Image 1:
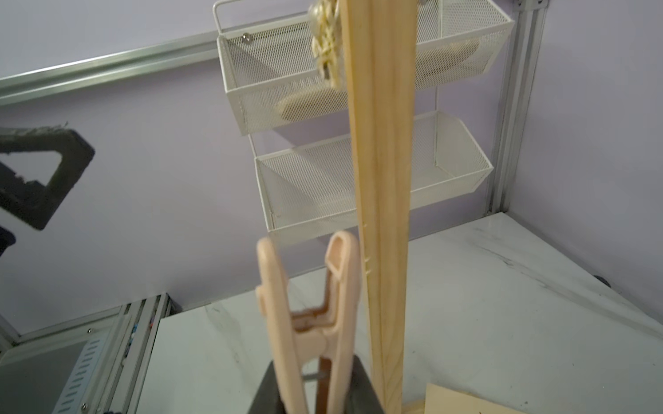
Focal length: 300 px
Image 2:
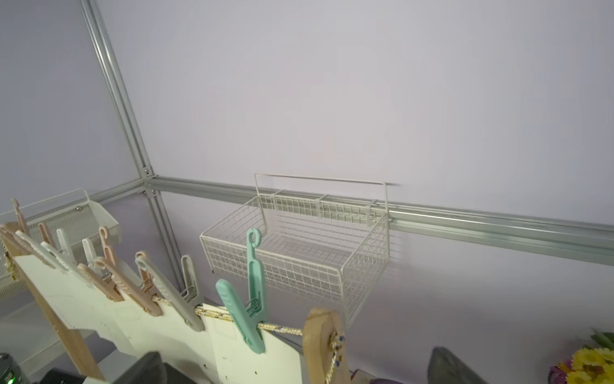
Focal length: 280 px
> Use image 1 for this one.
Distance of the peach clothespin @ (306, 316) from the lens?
7.6 cm.
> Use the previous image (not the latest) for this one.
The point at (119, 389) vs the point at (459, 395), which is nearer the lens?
The point at (459, 395).
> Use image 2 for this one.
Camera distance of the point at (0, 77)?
57.4 cm.
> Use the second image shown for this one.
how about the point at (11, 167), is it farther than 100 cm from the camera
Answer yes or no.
No.
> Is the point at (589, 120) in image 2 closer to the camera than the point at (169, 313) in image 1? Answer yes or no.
Yes.
